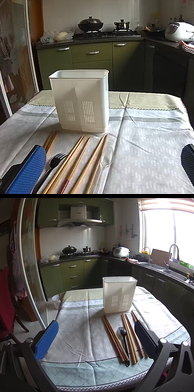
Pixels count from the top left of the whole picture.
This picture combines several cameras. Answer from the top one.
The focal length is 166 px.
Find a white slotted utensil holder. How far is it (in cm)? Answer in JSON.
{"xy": [81, 100], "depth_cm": 40.3}
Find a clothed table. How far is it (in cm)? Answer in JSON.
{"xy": [153, 153], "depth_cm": 36.8}
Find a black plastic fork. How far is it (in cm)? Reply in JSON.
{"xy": [50, 169], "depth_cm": 32.5}
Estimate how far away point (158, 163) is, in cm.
33.9
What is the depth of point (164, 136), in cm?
42.0
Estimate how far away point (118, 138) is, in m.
0.42
